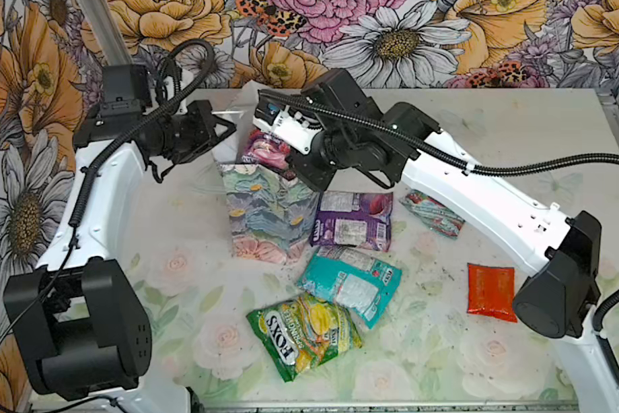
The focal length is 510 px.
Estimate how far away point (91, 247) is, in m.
0.48
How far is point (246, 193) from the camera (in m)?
0.81
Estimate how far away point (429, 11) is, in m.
1.10
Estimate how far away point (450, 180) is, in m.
0.56
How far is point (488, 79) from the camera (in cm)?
126.1
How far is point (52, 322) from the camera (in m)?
0.49
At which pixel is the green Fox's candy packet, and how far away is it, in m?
(307, 331), 0.841 m
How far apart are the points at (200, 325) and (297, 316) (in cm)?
17.1
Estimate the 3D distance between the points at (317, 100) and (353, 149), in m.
0.08
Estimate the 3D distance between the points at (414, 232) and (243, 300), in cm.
34.2
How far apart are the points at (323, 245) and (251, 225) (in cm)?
14.8
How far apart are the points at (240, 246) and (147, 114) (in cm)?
33.9
